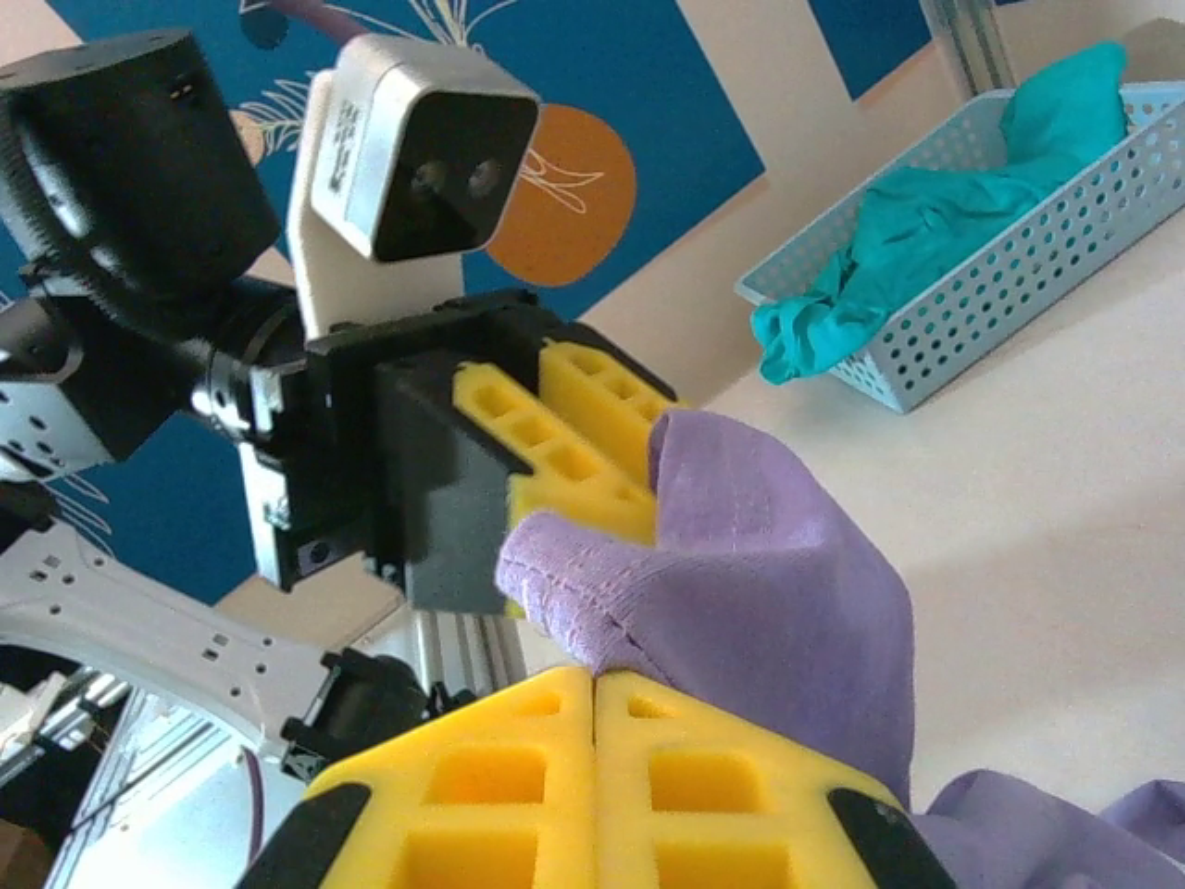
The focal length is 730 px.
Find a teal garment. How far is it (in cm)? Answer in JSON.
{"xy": [923, 221], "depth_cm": 61.1}
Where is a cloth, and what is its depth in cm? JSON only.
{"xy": [763, 606], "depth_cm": 10.9}
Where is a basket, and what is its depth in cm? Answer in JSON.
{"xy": [1134, 189], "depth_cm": 50.8}
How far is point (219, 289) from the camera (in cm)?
21.2
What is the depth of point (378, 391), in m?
0.170
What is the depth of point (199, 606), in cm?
44.6
